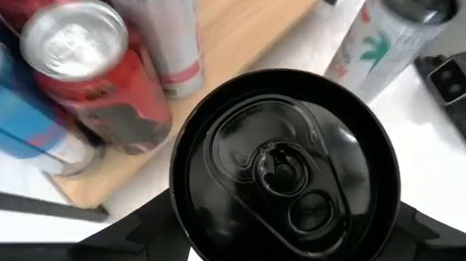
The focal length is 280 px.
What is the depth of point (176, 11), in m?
0.180
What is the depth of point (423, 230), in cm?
6.4
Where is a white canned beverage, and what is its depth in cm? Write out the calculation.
Pixel: (388, 36)
Endpoints: (360, 10), (417, 55)
Size in the image = √((417 − 360)² + (55 − 10)²) = 73 px
Real size ≈ 5.4 cm
Distance = focal length × real size ÷ size in the image = 280 × 5.4 ÷ 73 = 20.7 cm
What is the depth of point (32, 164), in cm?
20.1
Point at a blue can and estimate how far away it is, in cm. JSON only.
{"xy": [3, 113], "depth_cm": 14.8}
